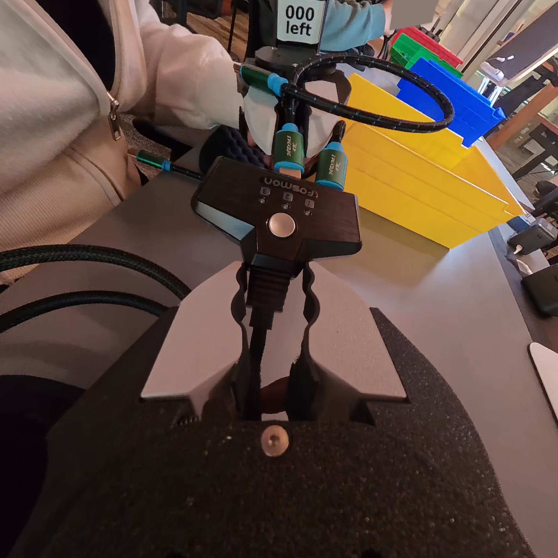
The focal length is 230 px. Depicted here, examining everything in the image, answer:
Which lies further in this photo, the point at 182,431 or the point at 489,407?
the point at 489,407

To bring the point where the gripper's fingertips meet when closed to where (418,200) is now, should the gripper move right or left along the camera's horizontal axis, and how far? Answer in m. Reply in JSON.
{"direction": "right", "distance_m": 0.208}

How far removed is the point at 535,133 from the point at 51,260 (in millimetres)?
3526

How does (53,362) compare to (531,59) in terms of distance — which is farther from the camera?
(531,59)

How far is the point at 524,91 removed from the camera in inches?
119.21

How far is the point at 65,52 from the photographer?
0.146 meters

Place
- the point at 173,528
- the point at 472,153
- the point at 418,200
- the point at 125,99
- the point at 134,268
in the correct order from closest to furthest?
the point at 173,528 → the point at 134,268 → the point at 125,99 → the point at 418,200 → the point at 472,153

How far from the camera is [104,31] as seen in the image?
0.190 m

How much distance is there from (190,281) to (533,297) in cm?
58.4

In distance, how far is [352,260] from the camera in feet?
0.990

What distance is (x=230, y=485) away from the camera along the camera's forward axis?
0.044 metres

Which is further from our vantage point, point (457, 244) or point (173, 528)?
point (457, 244)

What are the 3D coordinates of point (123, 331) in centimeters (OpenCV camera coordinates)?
(-11.1, 3.7, 16.7)

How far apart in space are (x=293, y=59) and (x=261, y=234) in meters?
0.190

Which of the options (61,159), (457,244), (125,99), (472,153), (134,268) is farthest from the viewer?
(472,153)

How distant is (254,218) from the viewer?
0.122 meters

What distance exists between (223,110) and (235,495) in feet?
1.109

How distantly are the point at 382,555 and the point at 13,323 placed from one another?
0.201m

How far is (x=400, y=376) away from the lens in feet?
0.224

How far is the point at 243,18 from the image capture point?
3.204m

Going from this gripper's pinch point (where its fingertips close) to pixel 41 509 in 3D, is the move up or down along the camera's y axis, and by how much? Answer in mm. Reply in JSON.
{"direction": "down", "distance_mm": 51}

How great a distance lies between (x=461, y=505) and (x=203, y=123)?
0.370 metres

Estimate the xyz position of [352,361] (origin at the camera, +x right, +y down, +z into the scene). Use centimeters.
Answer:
(2.3, 2.6, 7.2)

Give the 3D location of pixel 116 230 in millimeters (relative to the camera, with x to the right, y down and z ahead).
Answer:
(-142, -43, 204)

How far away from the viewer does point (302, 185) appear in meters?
0.132

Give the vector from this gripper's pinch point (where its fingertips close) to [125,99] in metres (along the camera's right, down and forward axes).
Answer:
(-0.145, -0.163, 0.078)

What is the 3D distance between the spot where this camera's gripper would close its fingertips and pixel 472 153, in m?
0.540
